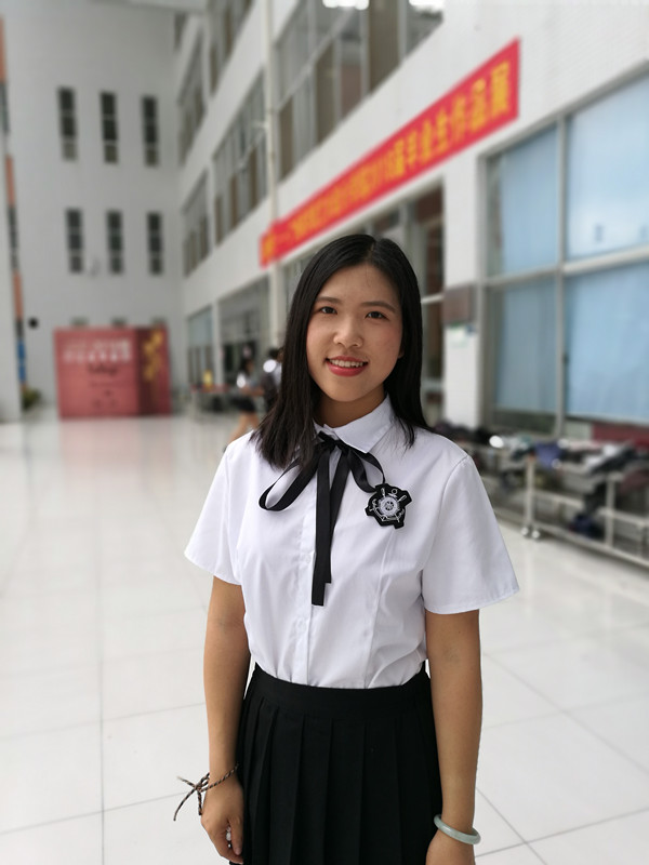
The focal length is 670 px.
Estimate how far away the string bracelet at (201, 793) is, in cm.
104.0
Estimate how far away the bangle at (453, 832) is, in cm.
97.5
